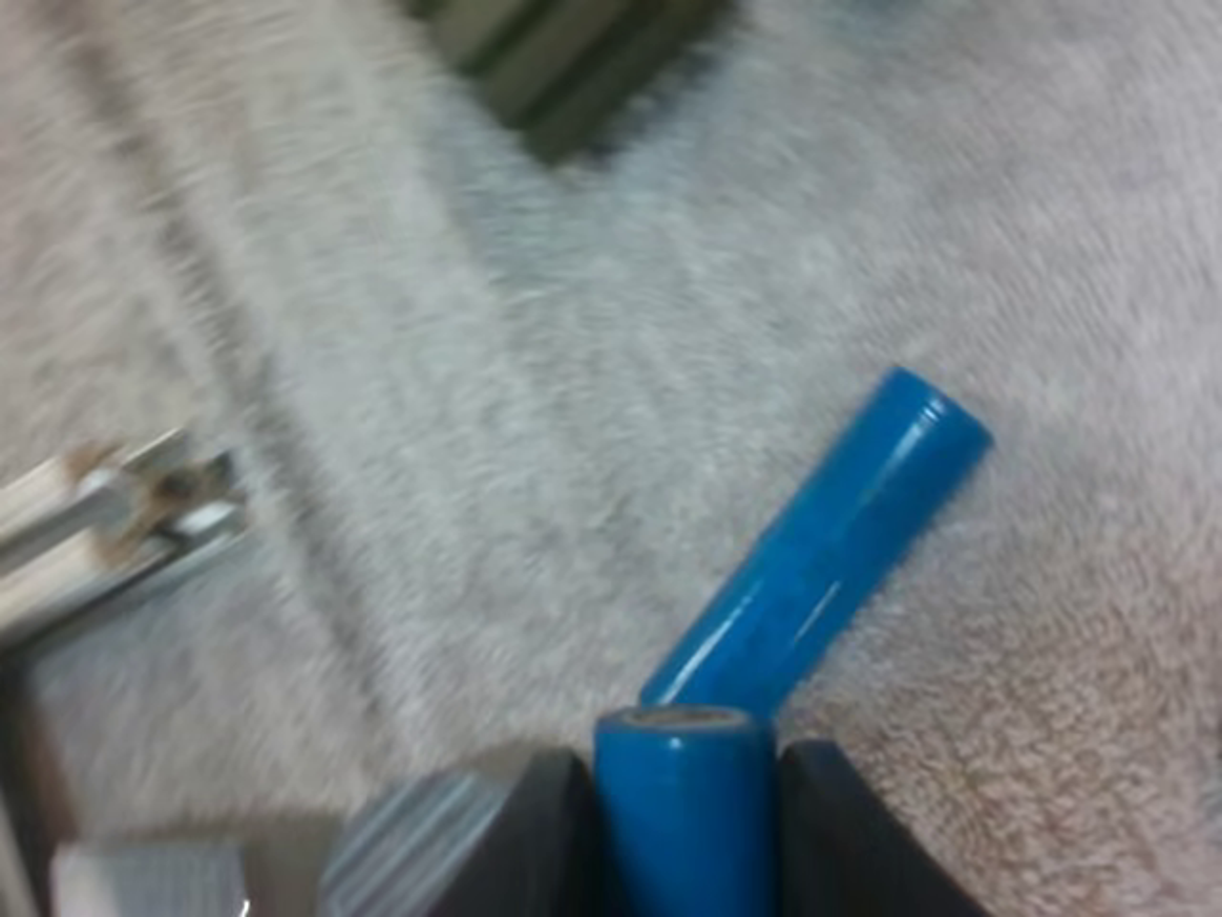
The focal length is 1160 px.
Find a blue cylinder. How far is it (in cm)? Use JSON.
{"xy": [913, 444], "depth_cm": 15.8}
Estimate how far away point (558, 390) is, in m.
0.18
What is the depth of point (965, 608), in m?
0.16
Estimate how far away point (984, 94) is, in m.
0.16
